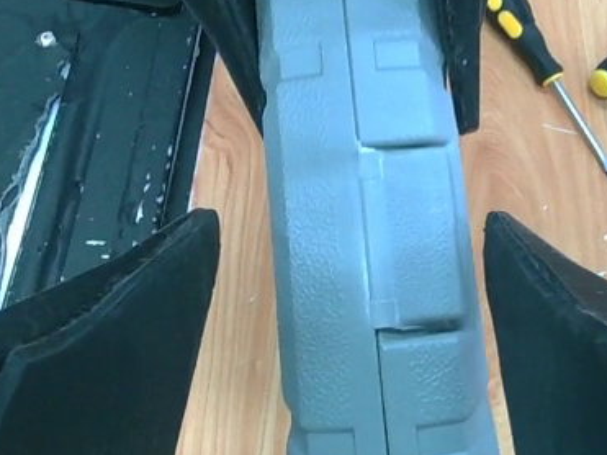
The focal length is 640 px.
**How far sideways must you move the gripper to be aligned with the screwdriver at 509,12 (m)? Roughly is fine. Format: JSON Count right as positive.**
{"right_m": 0.09}

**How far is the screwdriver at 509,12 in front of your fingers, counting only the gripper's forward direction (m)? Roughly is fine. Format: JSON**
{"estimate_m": 0.24}

